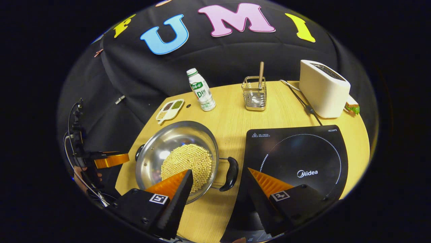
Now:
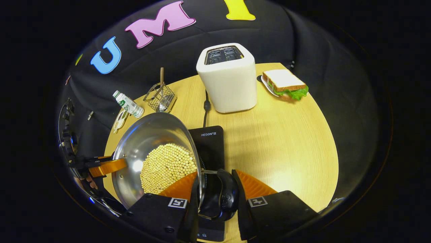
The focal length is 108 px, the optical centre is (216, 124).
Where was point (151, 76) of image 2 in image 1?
[215, 70]
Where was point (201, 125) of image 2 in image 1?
[310, 126]
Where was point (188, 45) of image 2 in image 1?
[265, 50]
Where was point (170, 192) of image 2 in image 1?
on the gripper
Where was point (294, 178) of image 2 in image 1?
out of view
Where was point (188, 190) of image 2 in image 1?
on the gripper
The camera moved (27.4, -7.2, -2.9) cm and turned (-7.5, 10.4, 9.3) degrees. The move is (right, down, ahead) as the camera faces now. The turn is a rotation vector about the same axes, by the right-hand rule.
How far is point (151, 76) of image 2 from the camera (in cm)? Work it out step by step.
Match in image 1: (215, 70)
Lens distortion: too large to triangulate
Estimated depth ≈ 56.3 cm
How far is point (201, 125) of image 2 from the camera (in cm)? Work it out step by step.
Match in image 1: (310, 126)
Lens distortion: too large to triangulate
Estimated depth ≈ 30.4 cm
